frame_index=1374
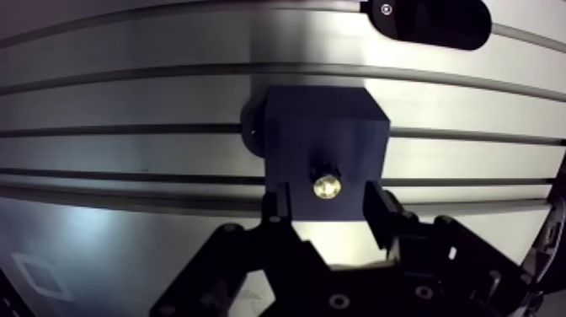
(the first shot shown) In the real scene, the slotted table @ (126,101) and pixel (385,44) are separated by 215 millimeters, point to point.
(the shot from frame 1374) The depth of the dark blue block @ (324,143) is 188 millimeters.
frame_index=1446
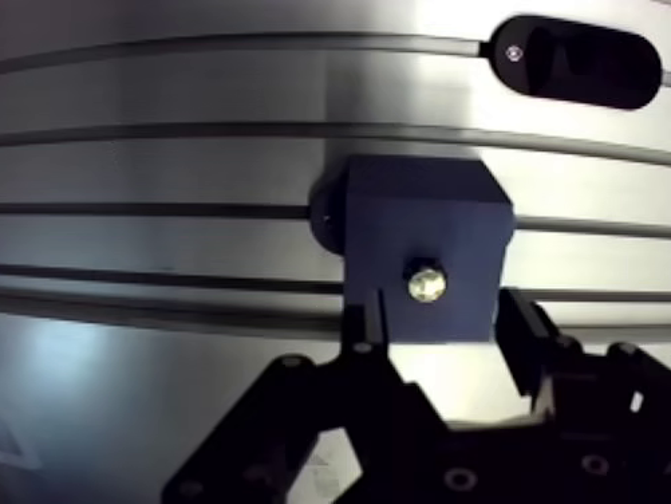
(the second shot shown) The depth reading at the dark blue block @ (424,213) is 223 millimeters.
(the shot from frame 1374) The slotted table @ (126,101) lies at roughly 254 millimeters from the camera.
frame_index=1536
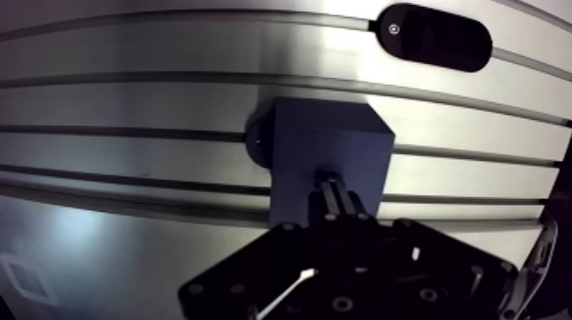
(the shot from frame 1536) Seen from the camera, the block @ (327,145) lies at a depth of 197 millimeters.
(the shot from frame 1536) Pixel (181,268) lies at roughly 322 millimeters from the camera.
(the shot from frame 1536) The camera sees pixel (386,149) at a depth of 197 millimeters.
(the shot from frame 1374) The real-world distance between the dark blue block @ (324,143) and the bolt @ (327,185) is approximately 25 millimeters.
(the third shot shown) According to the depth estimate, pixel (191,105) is 257 millimeters from the camera.
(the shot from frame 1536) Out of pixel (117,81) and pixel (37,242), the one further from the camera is pixel (37,242).
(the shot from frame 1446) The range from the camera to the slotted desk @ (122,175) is 297 millimeters.
